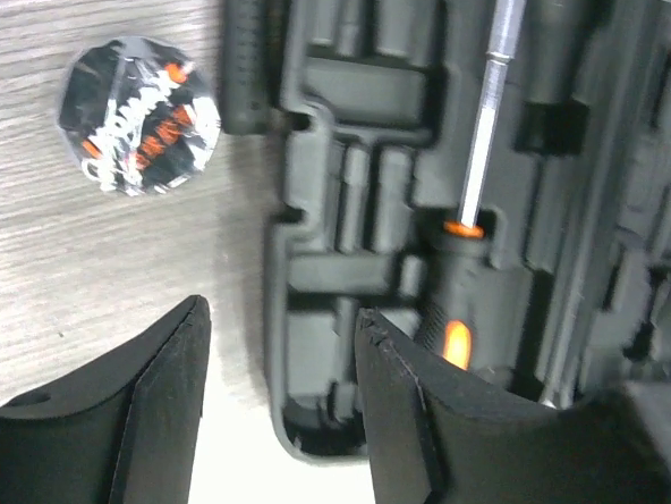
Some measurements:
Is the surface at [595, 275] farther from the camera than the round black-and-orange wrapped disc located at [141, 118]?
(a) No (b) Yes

(b) Yes

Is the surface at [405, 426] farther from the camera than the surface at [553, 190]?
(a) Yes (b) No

(b) No

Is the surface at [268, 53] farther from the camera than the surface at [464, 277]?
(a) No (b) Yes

(a) No

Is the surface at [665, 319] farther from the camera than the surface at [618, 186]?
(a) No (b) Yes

(b) Yes

